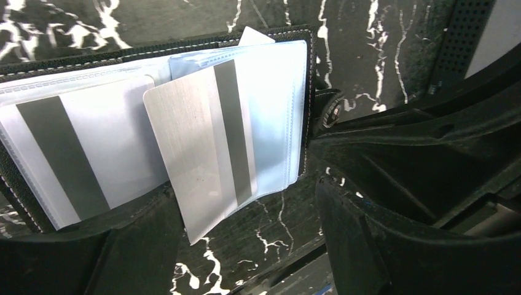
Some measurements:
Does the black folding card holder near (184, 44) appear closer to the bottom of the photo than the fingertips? no
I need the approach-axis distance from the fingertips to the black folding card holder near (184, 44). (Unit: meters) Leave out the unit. 0.033
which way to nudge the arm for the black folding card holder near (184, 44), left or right left
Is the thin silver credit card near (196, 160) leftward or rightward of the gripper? left
